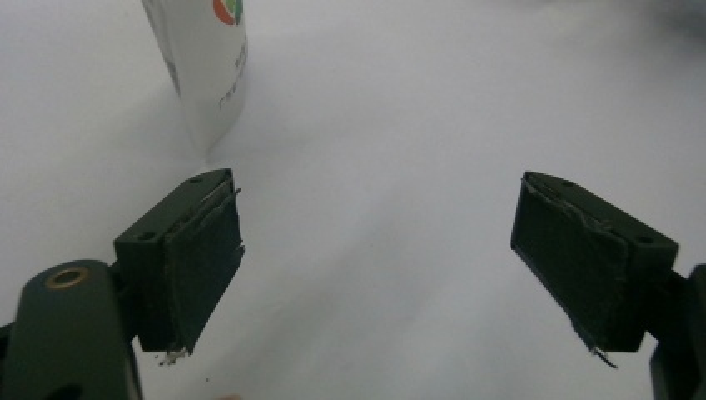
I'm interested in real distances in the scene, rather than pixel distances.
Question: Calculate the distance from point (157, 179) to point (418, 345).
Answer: 0.141 m.

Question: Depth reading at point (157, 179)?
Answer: 0.172 m.

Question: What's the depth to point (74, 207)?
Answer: 0.159 m.

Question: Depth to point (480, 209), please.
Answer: 0.184 m.

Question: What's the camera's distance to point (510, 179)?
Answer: 0.196 m.

